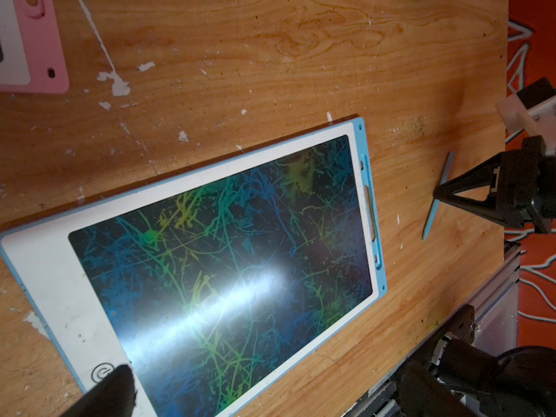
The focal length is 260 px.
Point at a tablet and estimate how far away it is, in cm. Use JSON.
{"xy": [197, 279], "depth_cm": 19.6}
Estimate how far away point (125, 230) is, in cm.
16.8
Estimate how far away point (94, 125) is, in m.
0.155
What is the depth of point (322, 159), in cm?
24.1
